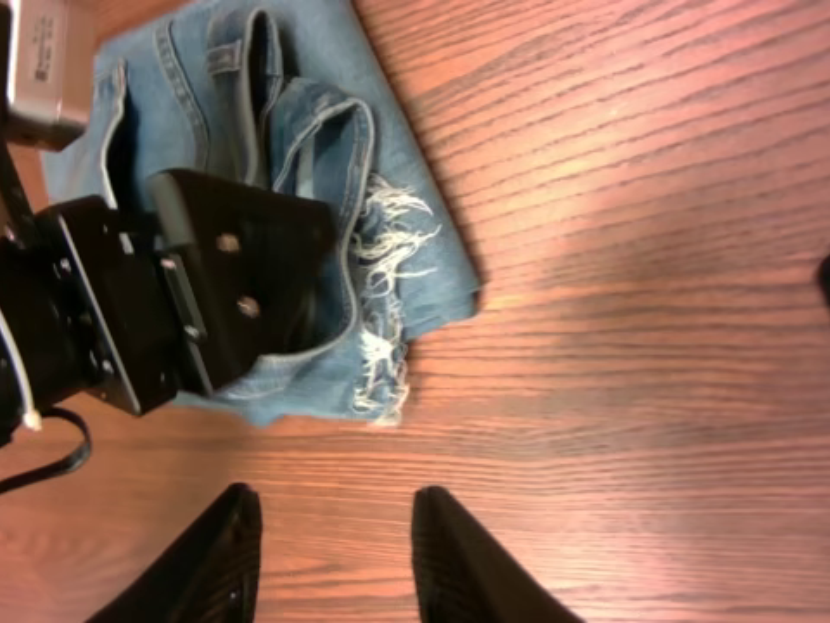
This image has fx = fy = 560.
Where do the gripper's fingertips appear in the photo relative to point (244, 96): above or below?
below
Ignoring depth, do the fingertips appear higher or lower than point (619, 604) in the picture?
higher
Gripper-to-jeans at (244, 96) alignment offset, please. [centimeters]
left: 4.8 cm, then up: 5.1 cm
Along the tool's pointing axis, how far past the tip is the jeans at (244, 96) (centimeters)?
23.9 cm
